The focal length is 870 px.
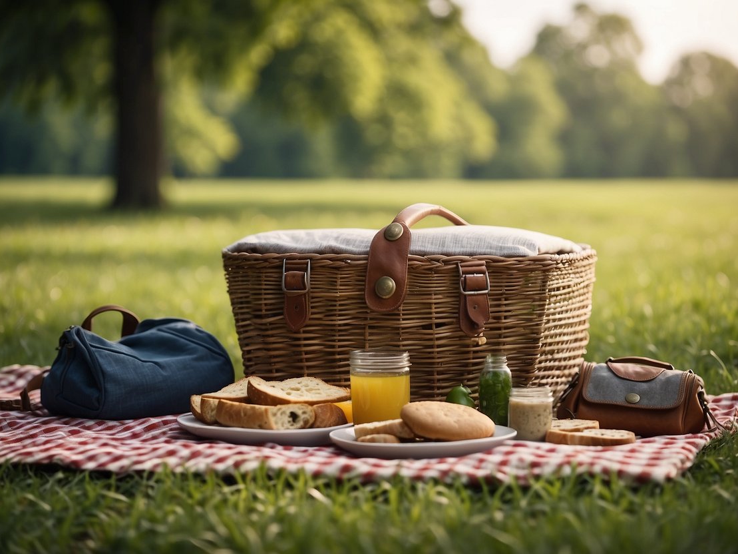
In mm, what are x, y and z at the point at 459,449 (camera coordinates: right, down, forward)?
(257, 489, 2482)

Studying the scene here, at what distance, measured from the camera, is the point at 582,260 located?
3314mm

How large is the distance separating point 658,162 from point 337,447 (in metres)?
57.5

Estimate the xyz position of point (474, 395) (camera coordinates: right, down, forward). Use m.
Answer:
(0.37, 0.42, 3.09)

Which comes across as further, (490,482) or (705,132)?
(705,132)

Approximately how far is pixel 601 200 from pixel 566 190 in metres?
5.78

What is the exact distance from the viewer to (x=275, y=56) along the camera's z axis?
19.4 m

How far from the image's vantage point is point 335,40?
1807 cm

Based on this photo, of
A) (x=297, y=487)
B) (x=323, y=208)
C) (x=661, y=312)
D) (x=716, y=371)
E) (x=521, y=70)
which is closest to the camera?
(x=297, y=487)

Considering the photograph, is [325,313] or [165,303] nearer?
[325,313]

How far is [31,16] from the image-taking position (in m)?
13.3

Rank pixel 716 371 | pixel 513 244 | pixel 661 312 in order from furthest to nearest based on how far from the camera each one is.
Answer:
pixel 661 312
pixel 716 371
pixel 513 244

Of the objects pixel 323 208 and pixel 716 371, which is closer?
pixel 716 371

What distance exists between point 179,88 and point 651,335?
26.9 metres

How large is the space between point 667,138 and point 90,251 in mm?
53436

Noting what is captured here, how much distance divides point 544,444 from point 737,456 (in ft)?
1.82

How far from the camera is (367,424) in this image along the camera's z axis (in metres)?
2.62

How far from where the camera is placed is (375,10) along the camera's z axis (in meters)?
19.2

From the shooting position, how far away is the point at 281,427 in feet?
9.03

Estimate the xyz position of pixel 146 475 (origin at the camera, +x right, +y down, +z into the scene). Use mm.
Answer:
(-598, 531, 2354)

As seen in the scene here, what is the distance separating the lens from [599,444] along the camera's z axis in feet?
8.72

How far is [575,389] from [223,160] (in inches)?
1927

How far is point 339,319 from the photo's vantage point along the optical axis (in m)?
3.10
